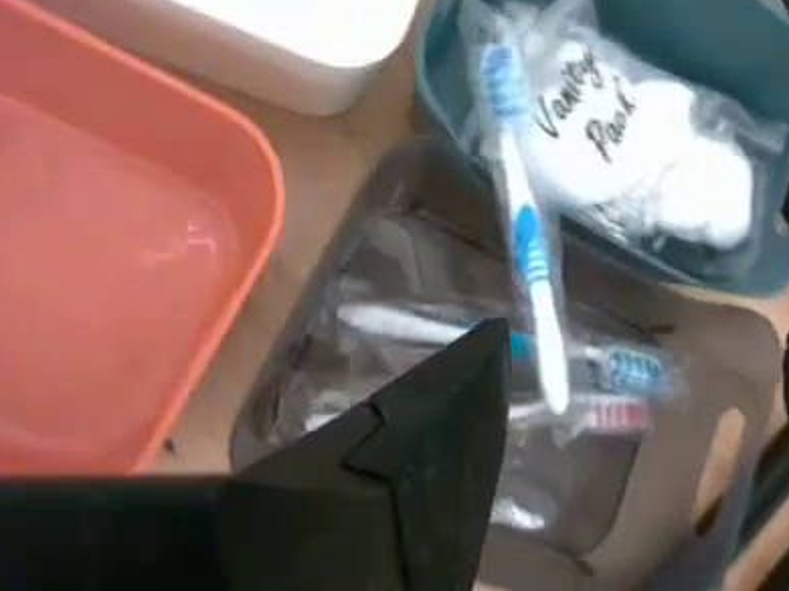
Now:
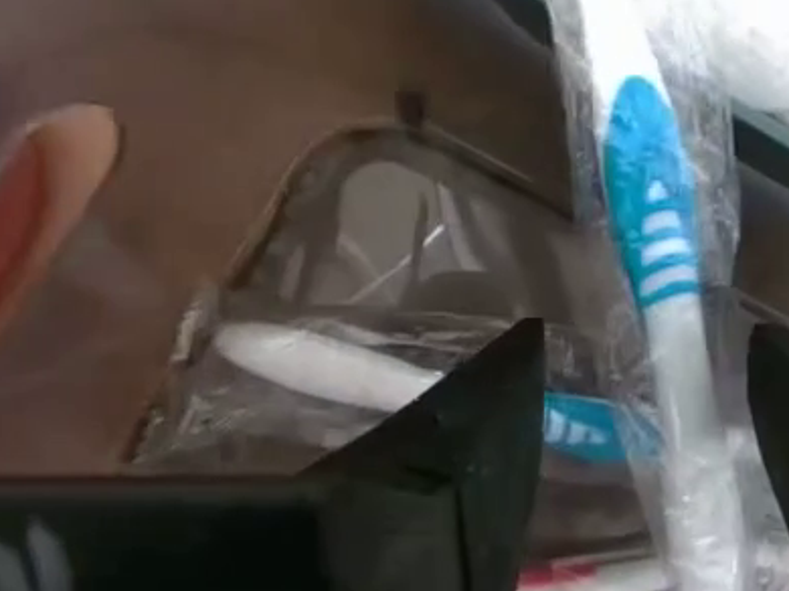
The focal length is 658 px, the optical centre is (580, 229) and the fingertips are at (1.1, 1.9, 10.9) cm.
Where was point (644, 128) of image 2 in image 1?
[529, 223]
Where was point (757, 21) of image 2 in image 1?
[568, 176]
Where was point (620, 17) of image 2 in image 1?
[520, 178]
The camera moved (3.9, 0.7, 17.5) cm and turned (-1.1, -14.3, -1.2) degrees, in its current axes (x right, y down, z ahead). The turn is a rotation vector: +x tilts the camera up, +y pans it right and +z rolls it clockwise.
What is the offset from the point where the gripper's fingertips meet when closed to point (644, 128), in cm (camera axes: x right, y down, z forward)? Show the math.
In image 1: (529, 223)
Lens distortion: small
With the camera's turn undone = (529, 223) rotated by (1.1, 14.3, 1.2) degrees = (695, 211)
Shift in y = 211 - 128 = 83 px
Pixels from centre = 211 - 229 = -18 px
Depth = (focal length · move down - pixels from centre · move ahead) / shift = (658 · 0.7 - (-18) · 17.5) / 83 = (460.6 - (-315)) / 83 = 775.6 / 83 = 9.3 cm
Right of the camera = (x - centre x) · depth / focal length = (644 - 580) · 9.3 / 658 = 0.9 cm
Down from the camera = (y - centre y) · depth / focal length = (128 - 229) · 9.3 / 658 = -1.4 cm
Offset = (right, down, depth) - fingertips = (0.9, -1.4, 9.3) - (1.1, 1.9, 10.9) = (-0.2, -3.3, -1.6) cm
Between the fingers? no
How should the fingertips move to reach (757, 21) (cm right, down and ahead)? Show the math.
In image 1: (568, 176)
Lens distortion: small
With the camera's turn undone = (568, 176) rotated by (1.1, 14.3, 1.2) degrees = (736, 163)
Shift in y = 163 - 21 = 142 px
Pixels from centre = 163 - 229 = -66 px
Depth = (focal length · move down - pixels from centre · move ahead) / shift = (658 · 0.7 - (-66) · 17.5) / 142 = (460.6 - (-1155)) / 142 = 1615.6 / 142 = 11.4 cm
Right of the camera = (x - centre x) · depth / focal length = (757 - 580) · 11.4 / 658 = 3.1 cm
Down from the camera = (y - centre y) · depth / focal length = (21 - 229) · 11.4 / 658 = -3.6 cm
Offset = (right, down, depth) - fingertips = (3.1, -3.6, 11.4) - (1.1, 1.9, 10.9) = (2.0, -5.5, 0.5) cm
Between the fingers? no
